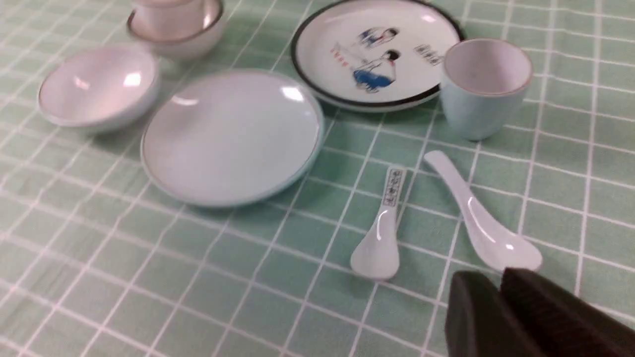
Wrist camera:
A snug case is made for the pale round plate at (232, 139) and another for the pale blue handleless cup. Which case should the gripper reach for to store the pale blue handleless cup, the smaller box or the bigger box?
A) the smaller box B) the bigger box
A
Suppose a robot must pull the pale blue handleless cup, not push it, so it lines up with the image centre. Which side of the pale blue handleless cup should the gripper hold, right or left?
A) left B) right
A
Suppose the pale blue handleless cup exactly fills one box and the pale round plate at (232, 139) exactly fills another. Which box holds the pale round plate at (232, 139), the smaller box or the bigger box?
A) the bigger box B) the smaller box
A
